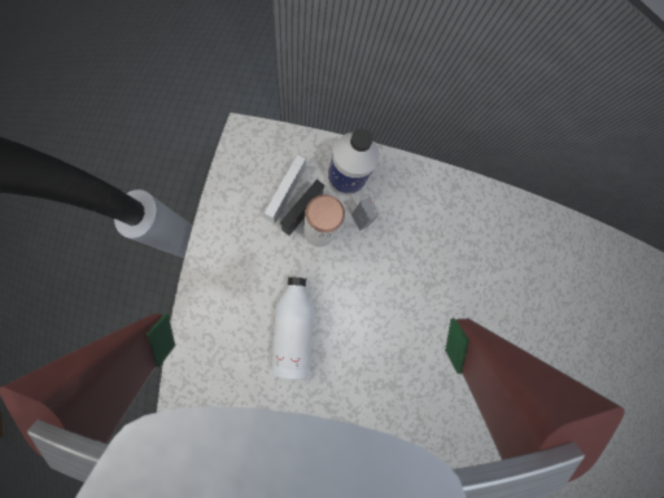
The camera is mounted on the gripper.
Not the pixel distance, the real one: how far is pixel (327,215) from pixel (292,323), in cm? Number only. 17.0
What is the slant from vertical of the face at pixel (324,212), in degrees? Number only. 90
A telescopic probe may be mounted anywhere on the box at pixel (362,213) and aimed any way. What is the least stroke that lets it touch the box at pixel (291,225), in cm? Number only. 6.0
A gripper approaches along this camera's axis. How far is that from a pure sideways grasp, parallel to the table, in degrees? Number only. 80
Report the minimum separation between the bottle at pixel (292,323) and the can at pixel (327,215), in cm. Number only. 5.8
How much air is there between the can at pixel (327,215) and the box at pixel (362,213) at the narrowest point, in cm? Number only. 3.7
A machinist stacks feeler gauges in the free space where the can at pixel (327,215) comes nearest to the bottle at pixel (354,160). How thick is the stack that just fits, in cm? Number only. 5.0
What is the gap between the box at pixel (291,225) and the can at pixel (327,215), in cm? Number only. 0.9
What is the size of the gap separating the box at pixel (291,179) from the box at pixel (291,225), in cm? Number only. 1.6
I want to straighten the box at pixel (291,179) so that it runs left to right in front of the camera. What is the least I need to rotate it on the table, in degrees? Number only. 64
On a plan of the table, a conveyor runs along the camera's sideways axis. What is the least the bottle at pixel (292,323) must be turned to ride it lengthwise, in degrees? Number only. 86
